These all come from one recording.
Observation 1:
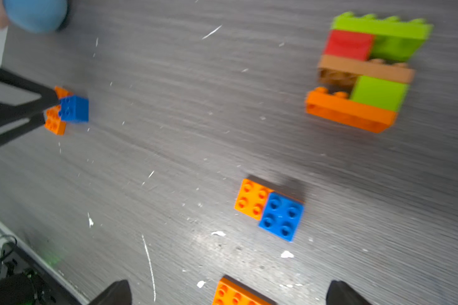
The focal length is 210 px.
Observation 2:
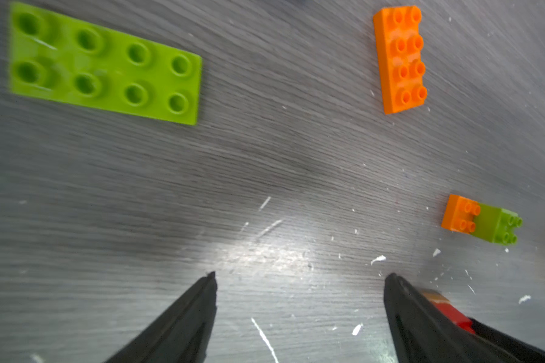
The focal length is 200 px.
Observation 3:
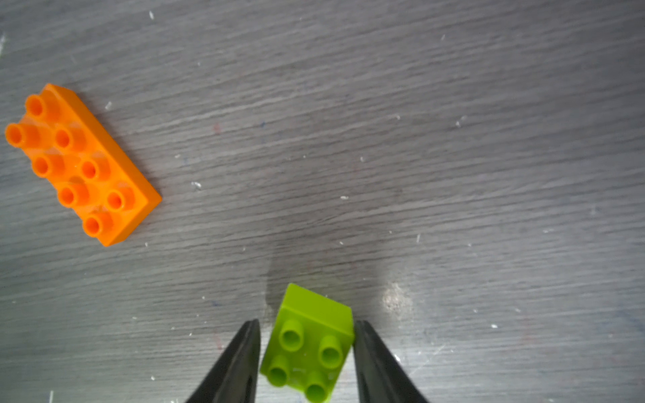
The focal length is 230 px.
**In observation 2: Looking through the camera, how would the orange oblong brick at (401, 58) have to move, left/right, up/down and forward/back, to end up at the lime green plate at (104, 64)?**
6.0 inches to the left, 1.3 inches down, 2.3 inches back

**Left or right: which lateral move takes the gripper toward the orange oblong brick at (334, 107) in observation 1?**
right

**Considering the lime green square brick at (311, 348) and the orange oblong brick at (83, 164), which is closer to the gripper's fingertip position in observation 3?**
the lime green square brick

